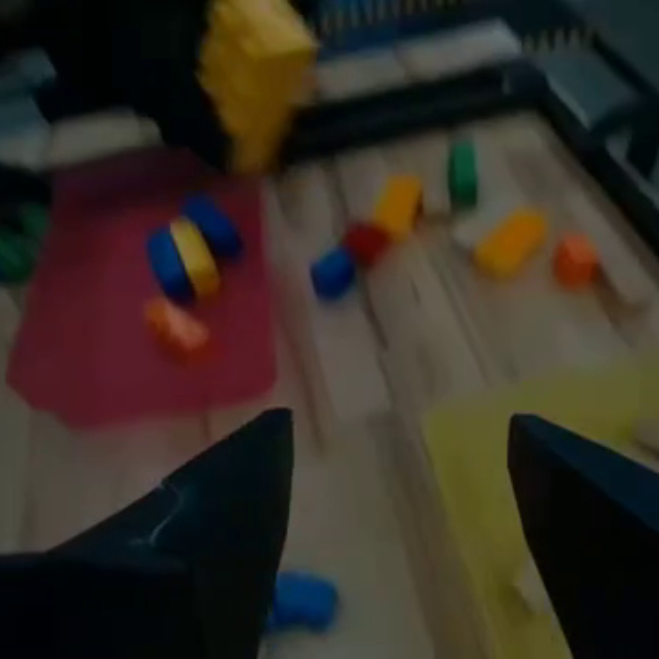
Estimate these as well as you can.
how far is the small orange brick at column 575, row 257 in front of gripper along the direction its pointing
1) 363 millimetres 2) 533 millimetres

1

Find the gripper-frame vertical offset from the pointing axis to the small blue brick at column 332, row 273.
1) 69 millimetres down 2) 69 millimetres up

1

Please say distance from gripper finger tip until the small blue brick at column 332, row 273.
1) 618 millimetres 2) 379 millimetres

2

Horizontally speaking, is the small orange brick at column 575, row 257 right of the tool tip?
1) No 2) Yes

2

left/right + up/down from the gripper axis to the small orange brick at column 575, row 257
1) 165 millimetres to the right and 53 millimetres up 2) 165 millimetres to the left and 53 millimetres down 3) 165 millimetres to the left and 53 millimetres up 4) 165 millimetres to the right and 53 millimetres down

4

